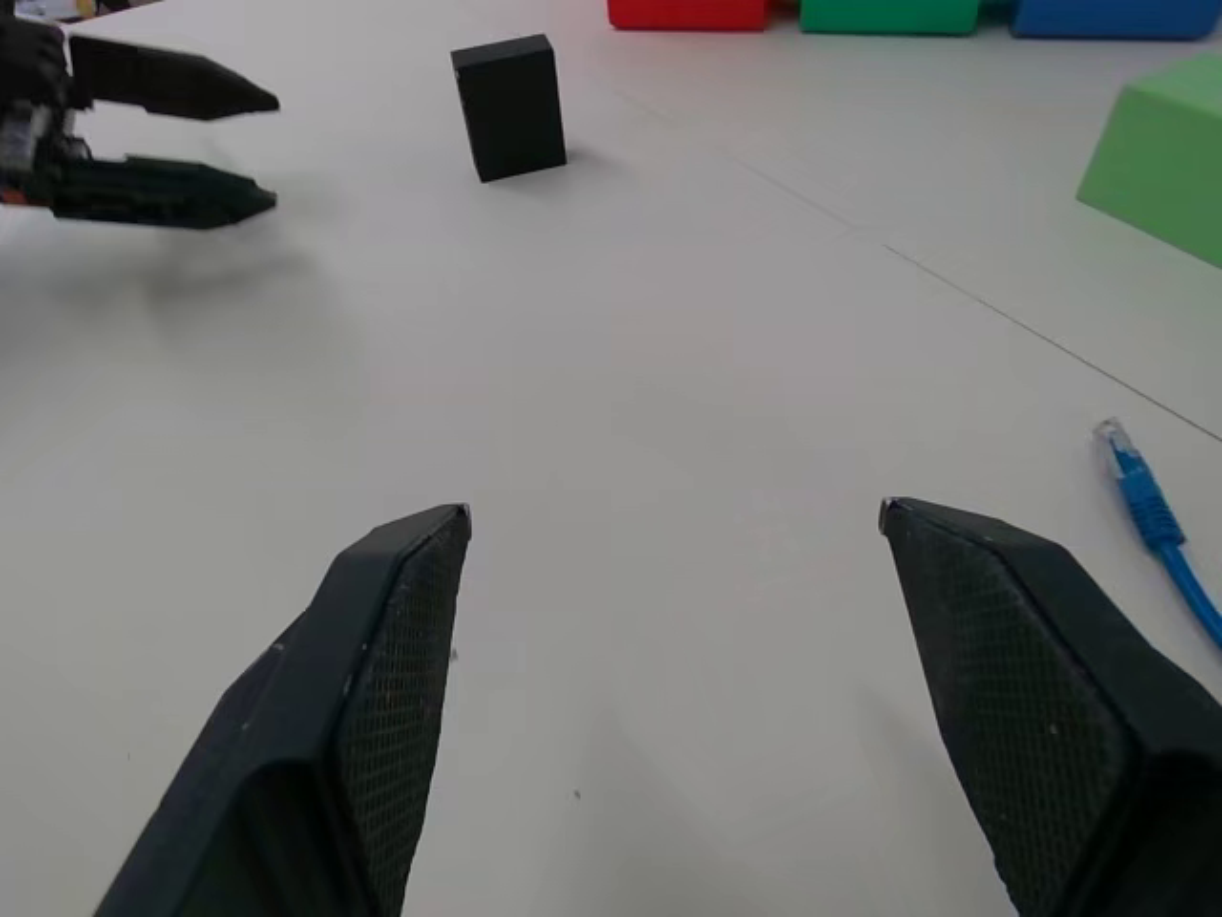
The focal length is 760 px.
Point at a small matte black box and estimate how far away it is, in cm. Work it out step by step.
Position in the image: (506, 77)
Endpoints: (464, 118), (558, 97)
Size in the image = √((558 − 464)² + (118 − 97)²) = 96 px
Physical size ≈ 4.3 cm
Distance = focal length × physical size ÷ size in the image = 760 × 4.3 ÷ 96 = 34.0 cm
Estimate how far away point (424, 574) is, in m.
0.081
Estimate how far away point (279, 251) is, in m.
0.324
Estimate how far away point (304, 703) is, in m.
0.060
